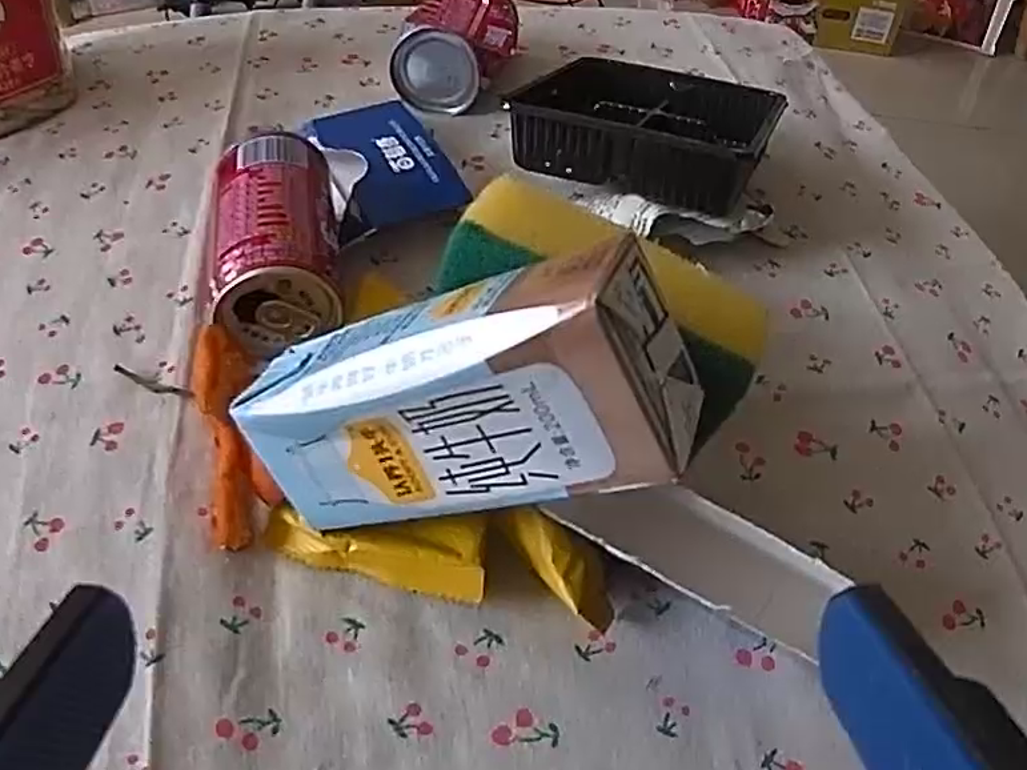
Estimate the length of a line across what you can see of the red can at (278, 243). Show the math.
Real span ≈ 4.5 cm
Endpoints: (212, 249), (335, 239)
Span in the image = √((335 - 212)² + (249 - 239)²) = 123 px
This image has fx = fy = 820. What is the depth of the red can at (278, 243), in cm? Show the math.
Depth = focal length × real span / span in the image = 820 × 4.5 / 123 = 30.0 cm
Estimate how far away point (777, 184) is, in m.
0.40
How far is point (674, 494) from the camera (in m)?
0.21
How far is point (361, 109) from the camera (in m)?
0.40
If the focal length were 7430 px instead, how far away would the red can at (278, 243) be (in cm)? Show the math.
Depth = focal length × real span / span in the image = 7430 × 4.5 / 123 = 271.8 cm
